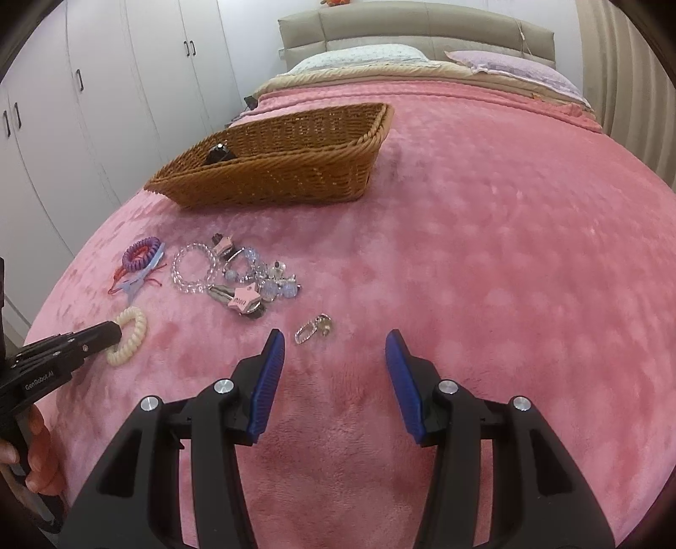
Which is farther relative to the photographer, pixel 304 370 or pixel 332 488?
pixel 304 370

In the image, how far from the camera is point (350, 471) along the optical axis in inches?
3.43

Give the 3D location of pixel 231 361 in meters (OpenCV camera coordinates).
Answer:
(-0.060, 0.049, 0.134)

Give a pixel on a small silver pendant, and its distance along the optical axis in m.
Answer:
[314, 330], 0.142 m

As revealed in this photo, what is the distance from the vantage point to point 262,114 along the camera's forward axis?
0.819 metres

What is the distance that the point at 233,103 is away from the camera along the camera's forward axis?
1599 millimetres

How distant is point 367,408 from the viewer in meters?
0.107

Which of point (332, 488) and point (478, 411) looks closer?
point (478, 411)

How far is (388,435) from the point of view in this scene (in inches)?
3.79

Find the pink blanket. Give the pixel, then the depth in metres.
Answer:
(507, 253), 0.158 metres

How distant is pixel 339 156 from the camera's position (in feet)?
0.550

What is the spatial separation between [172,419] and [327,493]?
6.9 centimetres

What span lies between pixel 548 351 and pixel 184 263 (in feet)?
0.918

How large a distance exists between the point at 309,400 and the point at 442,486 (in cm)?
8.4

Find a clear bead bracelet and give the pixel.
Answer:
[190,268]

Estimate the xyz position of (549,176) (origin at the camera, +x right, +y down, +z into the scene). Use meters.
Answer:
(0.277, -0.128, 0.236)

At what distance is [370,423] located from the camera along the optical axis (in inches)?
4.00

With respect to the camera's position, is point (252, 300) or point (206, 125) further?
point (206, 125)

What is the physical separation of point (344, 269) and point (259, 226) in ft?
0.329

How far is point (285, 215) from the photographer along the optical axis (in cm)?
22.9
